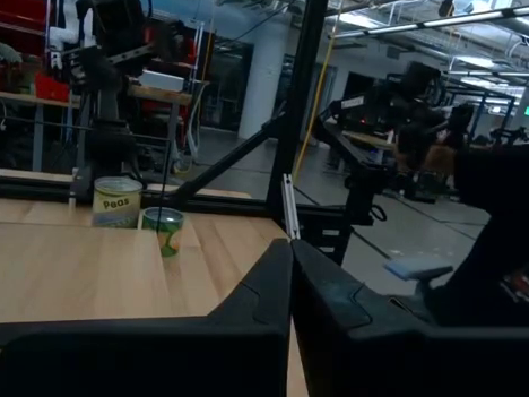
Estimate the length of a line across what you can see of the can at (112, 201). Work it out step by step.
Real span ≈ 6.4 cm
Endpoints: (94, 201), (139, 203)
Apparent span = √((139 − 94)² + (203 − 201)²) = 45 px
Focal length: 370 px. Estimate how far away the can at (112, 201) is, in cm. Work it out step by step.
Depth = focal length × real span ÷ apparent span = 370 × 6.4 ÷ 45 = 52.6 cm
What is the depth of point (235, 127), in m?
5.225
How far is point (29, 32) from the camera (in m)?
2.681
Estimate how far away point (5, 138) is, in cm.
315.8
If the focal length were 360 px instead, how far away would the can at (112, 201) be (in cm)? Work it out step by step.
Depth = focal length × real span ÷ apparent span = 360 × 6.4 ÷ 45 = 51.2 cm
